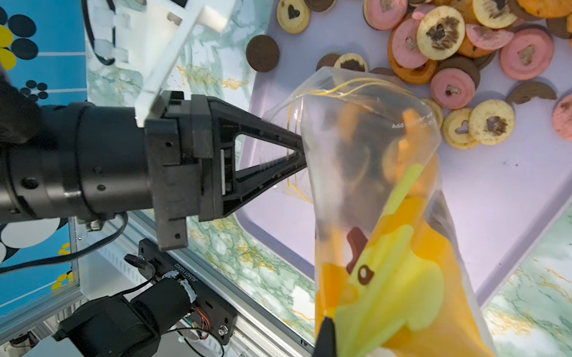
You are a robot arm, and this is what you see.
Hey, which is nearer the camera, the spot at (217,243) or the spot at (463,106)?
the spot at (463,106)

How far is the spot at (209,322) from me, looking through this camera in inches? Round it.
18 in

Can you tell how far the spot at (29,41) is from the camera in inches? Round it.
17 in

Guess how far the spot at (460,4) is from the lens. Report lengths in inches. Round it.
7 in

